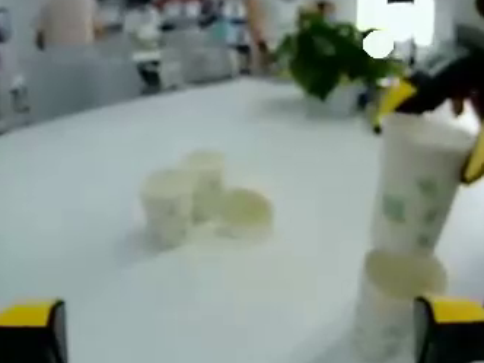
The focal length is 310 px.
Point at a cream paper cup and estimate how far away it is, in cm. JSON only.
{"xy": [166, 191], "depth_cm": 35.6}
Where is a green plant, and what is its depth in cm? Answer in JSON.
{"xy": [322, 56], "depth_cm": 76.1}
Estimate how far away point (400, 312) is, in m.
0.18
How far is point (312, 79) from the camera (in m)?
0.82
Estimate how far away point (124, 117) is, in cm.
93.7
